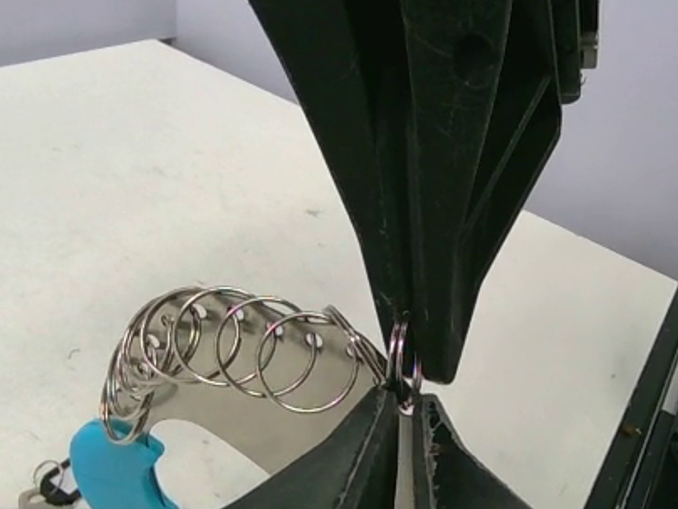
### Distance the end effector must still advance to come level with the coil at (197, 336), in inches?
about 0.7 inches

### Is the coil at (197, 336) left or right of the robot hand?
left

